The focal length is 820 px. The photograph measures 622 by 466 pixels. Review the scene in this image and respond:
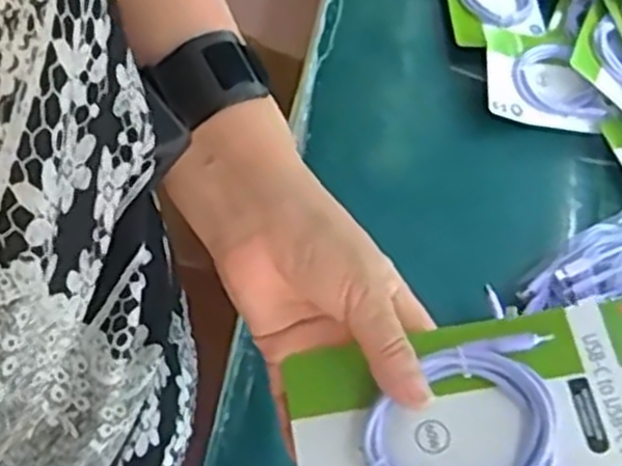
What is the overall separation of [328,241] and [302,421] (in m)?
0.089

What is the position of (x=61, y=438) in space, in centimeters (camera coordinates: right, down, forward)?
(-9.2, 7.6, 29.4)

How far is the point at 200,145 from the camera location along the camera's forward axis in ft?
1.222

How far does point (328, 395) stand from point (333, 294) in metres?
0.057

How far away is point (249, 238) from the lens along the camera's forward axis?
1.224 ft

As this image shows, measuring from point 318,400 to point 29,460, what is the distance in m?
0.148

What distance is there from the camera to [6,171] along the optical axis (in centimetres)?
21.3

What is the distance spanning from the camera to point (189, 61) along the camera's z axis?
1.205 feet

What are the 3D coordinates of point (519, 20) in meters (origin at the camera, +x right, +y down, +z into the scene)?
(0.219, -0.226, 0.910)

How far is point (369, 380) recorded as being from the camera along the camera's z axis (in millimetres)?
395

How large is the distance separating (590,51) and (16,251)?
2.470ft

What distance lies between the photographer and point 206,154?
1.221ft

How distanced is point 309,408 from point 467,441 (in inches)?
2.87

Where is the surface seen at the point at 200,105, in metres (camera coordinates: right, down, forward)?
(-0.050, -0.057, 0.368)

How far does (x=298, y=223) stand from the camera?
364 millimetres

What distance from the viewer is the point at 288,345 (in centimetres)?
40.2

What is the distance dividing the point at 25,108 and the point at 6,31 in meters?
0.020

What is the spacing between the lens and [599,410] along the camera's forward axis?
0.383 metres
